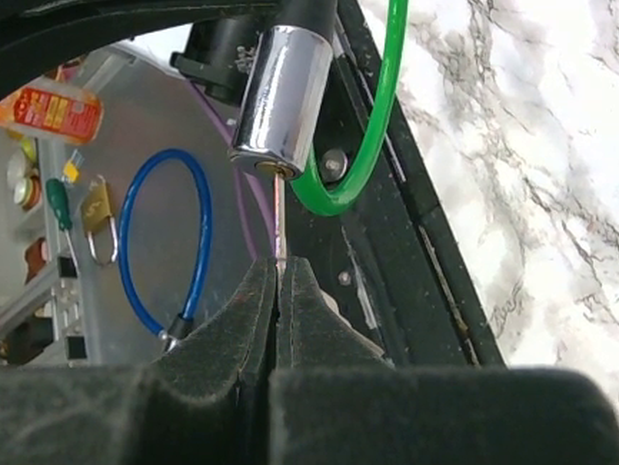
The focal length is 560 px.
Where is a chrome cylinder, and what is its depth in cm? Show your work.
Location: (280, 109)
Endpoints: (264, 173), (301, 27)
Size in the image = sqrt((301 - 264)**2 + (173 - 27)**2) = 151 px
Physical size ~ 4.1 cm
Depth = focal length * physical size / size in the image = 560 * 4.1 / 151 = 15.2 cm
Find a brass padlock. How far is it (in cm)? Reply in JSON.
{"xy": [99, 219], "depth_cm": 75.0}
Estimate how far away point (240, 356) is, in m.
0.082
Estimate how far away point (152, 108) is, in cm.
72.2
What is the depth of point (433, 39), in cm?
46.5
